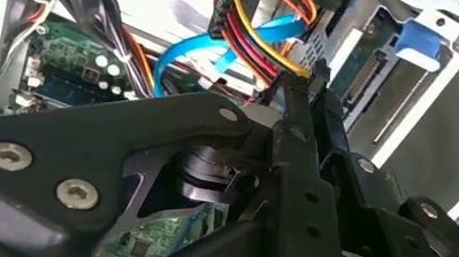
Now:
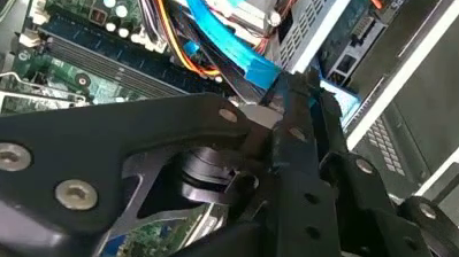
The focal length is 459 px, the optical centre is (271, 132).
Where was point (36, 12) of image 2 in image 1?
[31, 72]
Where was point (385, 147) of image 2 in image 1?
hidden
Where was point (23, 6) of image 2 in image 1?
[19, 65]
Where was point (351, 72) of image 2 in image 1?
hidden
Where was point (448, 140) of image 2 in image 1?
hidden
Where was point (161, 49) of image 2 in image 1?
hidden
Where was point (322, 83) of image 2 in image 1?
hidden
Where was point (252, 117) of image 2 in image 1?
on the gripper
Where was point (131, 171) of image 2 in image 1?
on the gripper
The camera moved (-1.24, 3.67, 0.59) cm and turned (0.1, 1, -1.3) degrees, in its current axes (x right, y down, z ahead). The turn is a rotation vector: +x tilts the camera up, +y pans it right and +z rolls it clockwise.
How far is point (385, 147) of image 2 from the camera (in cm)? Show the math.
In image 1: hidden, so can't triangulate
Depth by eye ≈ 27.2 cm
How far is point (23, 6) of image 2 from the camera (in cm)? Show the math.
In image 1: (19, 65)
Lens distortion: small
With the camera's turn undone = (19, 65) rotated by (-0.1, -1, 1.3) degrees = (10, 59)
Parallax in y = 59 - 6 = 53 px
Pixels from centre = 59 - 132 = -73 px
Depth = (focal length × move down - pixels from centre × move ahead) / parallax = (459 × 3.67 - (-73) × 0.59) / 53 = (1684.53 - (-43.07)) / 53 = 1727.6 / 53 = 32.6 cm
